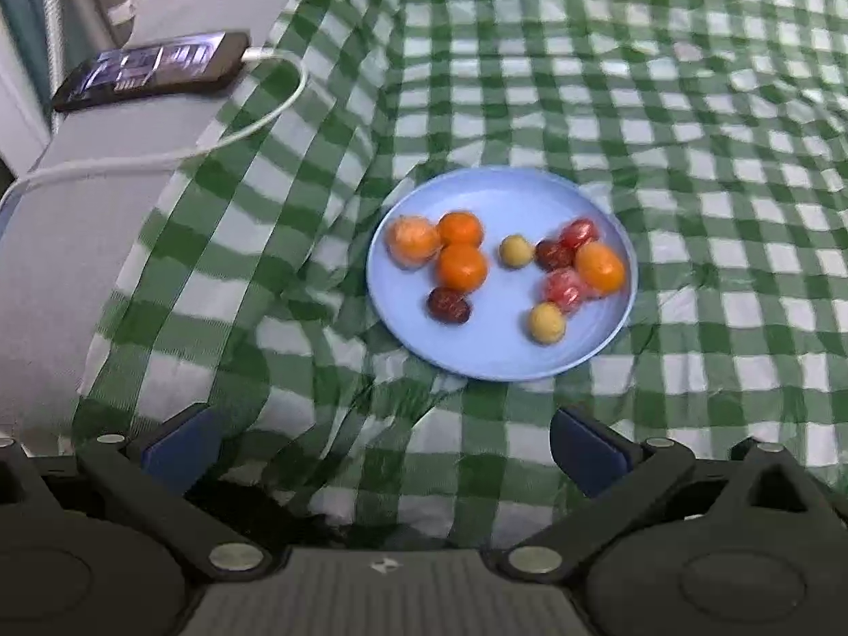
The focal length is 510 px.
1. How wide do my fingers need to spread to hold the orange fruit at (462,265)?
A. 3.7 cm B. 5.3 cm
A
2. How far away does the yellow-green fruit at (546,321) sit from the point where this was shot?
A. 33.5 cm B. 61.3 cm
A
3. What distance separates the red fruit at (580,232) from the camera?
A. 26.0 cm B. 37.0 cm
B
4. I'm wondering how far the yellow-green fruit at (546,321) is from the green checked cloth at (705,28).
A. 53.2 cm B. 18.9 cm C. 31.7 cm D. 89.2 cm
A
